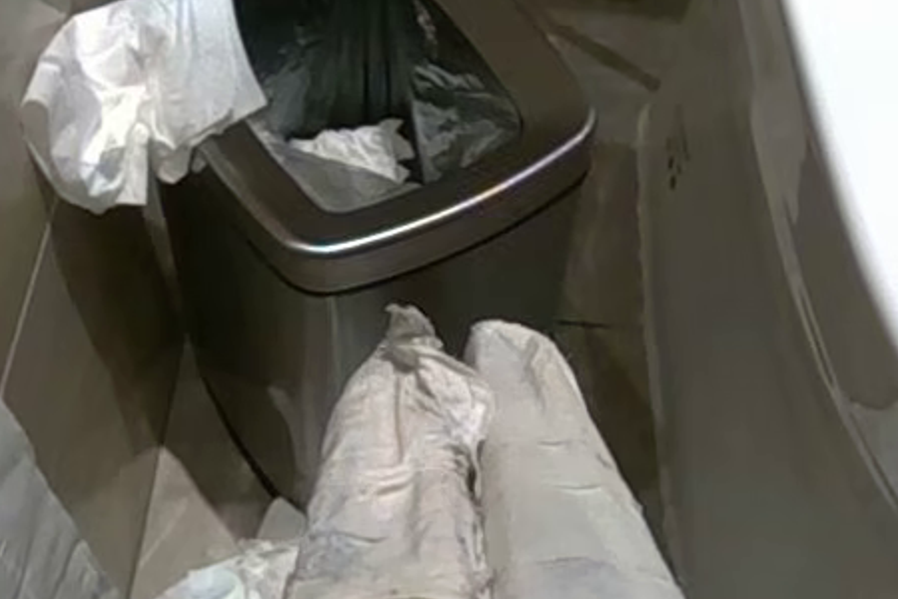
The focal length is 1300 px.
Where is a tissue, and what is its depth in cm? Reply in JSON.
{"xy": [146, 82], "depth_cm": 60.7}
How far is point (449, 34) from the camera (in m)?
0.661
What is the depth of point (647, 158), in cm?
98.2
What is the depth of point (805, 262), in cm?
47.2
